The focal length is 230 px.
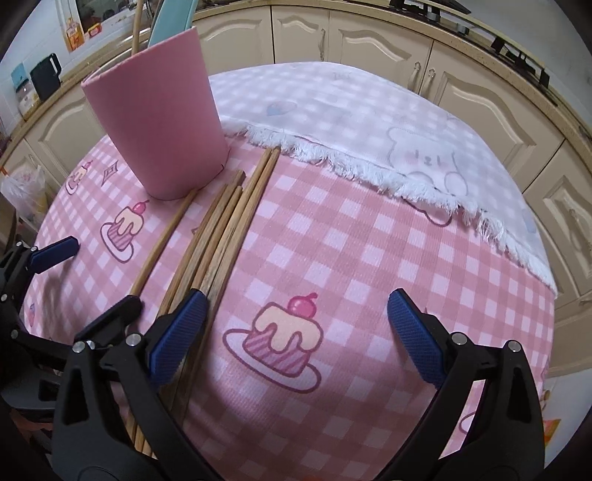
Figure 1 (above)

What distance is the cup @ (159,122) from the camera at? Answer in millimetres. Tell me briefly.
102 millimeters, roughly.
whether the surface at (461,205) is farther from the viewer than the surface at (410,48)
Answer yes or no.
No
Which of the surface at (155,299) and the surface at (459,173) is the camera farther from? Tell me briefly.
The surface at (459,173), it's more distant.
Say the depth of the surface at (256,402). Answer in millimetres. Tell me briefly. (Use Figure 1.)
It's roughly 90 millimeters from the lens.
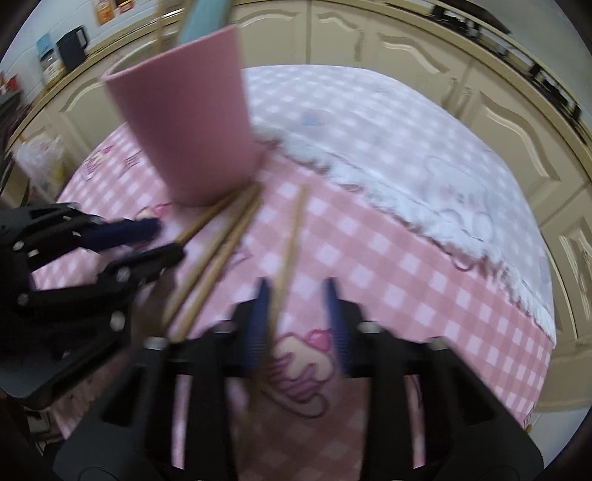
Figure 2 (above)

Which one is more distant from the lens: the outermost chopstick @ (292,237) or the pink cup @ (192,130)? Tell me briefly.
the outermost chopstick
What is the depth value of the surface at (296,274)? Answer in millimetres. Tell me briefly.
131 millimeters or so.
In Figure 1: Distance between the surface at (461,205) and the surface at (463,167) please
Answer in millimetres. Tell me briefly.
My estimate is 65 millimeters.
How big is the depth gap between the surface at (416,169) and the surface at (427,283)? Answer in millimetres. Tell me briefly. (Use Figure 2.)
The surface at (416,169) sits 40 millimeters further back.
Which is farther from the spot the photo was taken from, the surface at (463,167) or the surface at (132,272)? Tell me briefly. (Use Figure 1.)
The surface at (463,167), it's more distant.
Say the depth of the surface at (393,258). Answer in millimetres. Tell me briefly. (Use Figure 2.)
About 134 millimeters.
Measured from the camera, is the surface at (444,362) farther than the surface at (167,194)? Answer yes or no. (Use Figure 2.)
No
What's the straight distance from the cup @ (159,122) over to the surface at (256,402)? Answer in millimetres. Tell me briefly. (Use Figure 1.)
It's about 160 millimeters.
